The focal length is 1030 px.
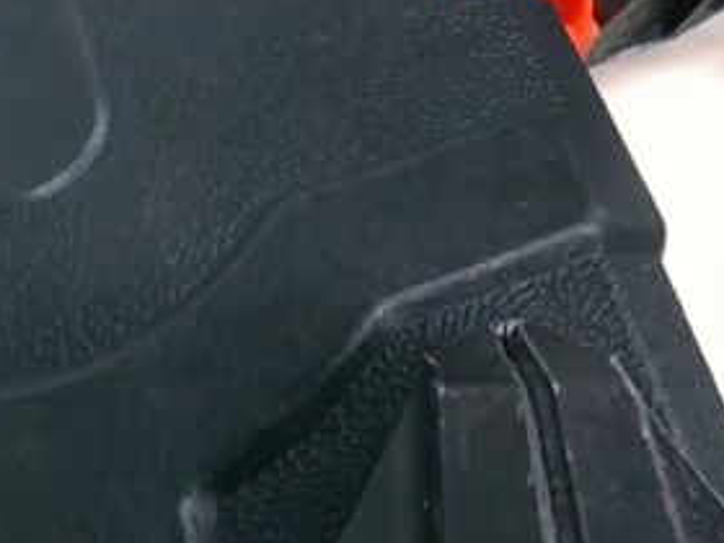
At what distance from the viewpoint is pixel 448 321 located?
10.2cm

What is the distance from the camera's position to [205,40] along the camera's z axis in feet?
0.386

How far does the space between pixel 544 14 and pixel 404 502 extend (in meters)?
0.067

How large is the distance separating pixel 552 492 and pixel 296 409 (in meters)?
0.034

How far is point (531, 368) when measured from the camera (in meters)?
0.091

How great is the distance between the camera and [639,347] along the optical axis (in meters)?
0.104

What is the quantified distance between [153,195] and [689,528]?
0.065 metres

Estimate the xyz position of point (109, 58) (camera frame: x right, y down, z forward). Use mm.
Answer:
(-28, -24, 117)

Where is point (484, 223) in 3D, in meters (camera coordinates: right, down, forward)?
(0.013, -0.005, 0.107)

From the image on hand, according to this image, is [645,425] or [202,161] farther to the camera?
[202,161]

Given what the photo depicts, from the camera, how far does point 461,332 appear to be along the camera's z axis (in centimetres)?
10.2

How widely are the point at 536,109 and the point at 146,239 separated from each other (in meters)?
0.044

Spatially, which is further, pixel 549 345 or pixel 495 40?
pixel 495 40

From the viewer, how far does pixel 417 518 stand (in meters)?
0.070

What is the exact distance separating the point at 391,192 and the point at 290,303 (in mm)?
17

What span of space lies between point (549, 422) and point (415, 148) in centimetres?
4.2

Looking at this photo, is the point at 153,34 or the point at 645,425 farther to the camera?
the point at 153,34

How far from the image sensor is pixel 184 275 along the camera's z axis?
105 mm

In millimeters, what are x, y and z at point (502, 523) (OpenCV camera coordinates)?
(9, 16, 66)

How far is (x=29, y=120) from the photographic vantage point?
11.3 centimetres

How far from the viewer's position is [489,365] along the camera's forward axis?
0.288 feet
